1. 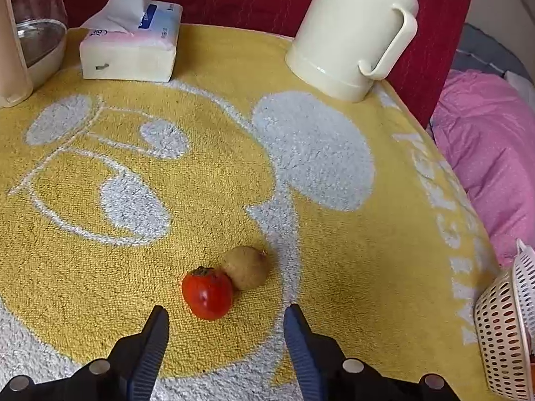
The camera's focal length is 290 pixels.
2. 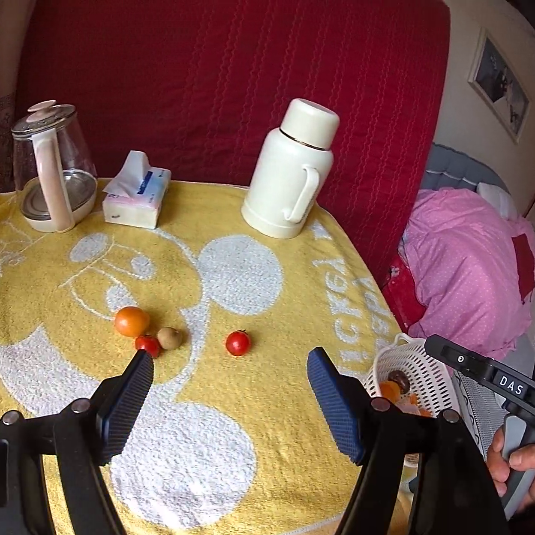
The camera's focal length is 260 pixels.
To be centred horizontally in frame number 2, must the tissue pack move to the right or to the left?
right
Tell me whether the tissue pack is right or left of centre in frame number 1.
left
